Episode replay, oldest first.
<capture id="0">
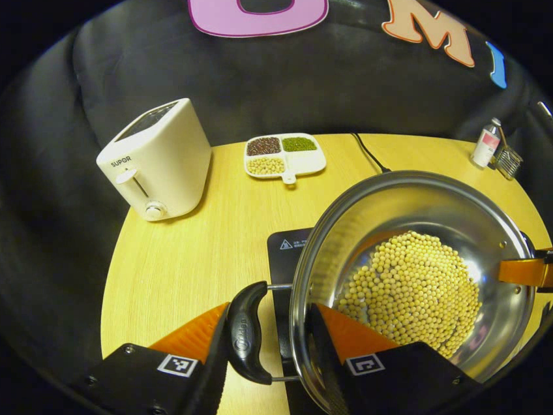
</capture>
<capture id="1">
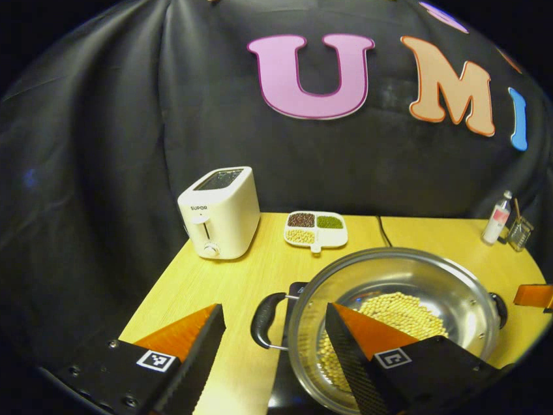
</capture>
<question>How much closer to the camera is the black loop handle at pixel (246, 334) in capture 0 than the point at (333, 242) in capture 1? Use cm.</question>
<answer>35.8 cm</answer>
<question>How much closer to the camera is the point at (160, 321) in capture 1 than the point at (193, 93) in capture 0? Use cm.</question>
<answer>9.4 cm</answer>
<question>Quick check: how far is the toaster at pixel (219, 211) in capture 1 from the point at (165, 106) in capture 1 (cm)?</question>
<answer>43.1 cm</answer>
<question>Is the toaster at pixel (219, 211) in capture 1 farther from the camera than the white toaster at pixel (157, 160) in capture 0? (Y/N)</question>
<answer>Y</answer>
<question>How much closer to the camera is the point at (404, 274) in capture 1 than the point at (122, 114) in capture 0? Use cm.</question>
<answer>9.9 cm</answer>
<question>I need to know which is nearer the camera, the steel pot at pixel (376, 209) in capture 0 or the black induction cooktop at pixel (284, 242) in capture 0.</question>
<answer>the steel pot</answer>
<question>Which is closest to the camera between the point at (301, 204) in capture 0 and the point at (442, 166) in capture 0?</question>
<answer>the point at (301, 204) in capture 0</answer>
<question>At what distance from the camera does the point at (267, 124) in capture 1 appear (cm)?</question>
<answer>49.6 cm</answer>
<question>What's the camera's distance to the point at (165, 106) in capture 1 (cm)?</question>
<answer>47.7 cm</answer>
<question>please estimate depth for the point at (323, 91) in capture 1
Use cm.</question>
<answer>42.5 cm</answer>
